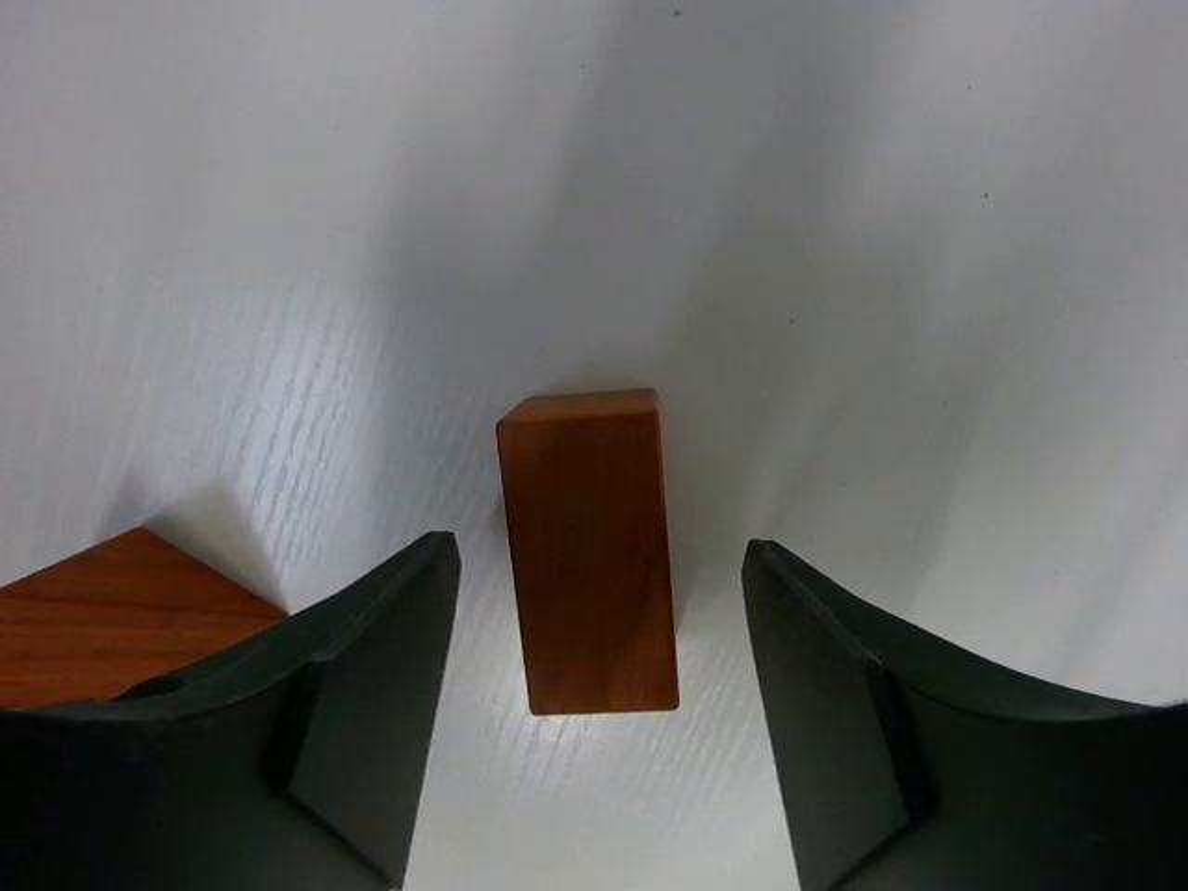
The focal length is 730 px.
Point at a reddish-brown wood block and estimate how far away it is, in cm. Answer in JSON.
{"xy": [580, 455], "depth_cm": 13.0}
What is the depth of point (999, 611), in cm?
16.1
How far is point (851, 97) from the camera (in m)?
0.140
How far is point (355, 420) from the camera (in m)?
0.161
